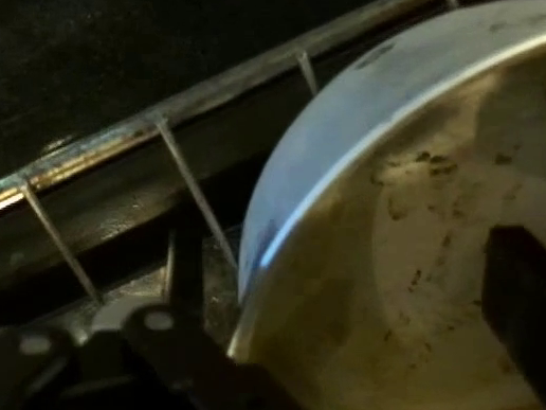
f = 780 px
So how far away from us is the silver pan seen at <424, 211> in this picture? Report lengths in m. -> Around 0.215 m.
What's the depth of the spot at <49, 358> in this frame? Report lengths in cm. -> The depth is 11.0 cm.
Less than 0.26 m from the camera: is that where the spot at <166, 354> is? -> Yes
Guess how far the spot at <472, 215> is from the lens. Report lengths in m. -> About 0.218 m from the camera.
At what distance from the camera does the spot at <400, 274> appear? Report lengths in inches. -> Roughly 8.8 in from the viewpoint.
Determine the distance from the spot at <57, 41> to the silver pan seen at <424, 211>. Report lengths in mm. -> 212 mm
